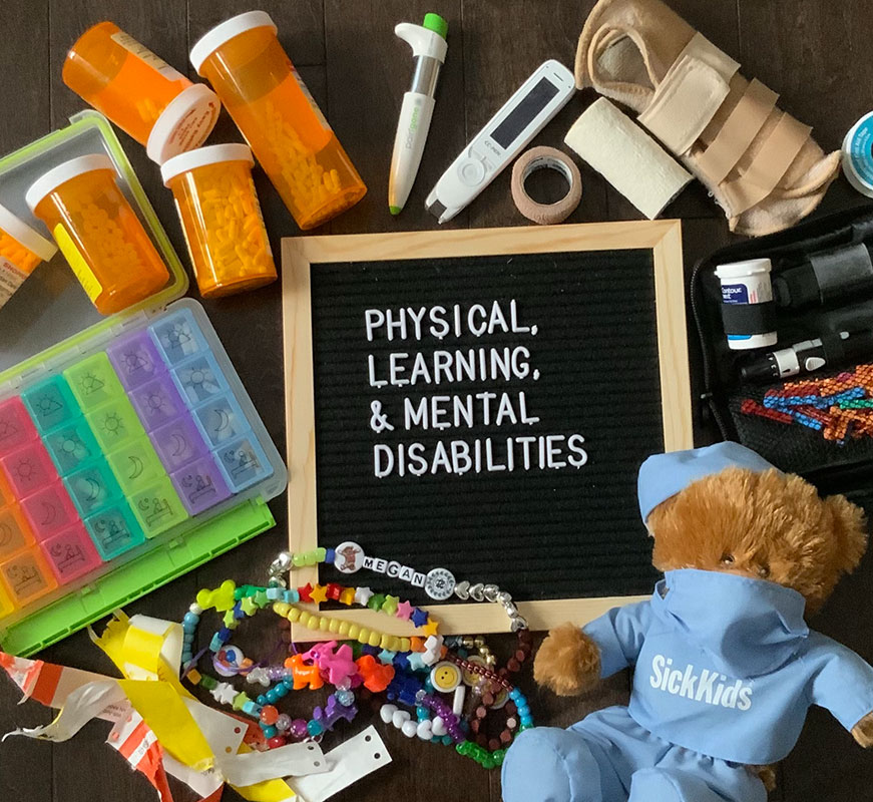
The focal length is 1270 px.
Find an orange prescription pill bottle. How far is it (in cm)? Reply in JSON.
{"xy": [279, 117], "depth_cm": 77.6}
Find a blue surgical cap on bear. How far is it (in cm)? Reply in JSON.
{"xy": [690, 470], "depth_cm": 69.8}
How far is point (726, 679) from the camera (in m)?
0.697
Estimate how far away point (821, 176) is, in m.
0.784
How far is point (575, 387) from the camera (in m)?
0.791
